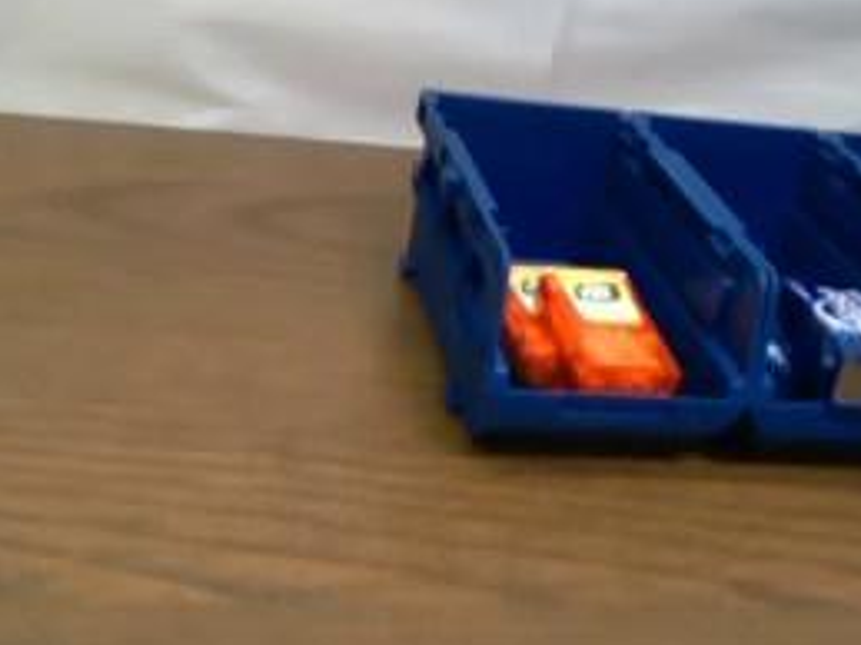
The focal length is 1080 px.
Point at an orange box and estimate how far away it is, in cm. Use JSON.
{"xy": [616, 354], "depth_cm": 38.5}
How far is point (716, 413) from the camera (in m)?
0.377
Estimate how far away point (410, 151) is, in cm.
60.8
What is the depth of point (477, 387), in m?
0.377
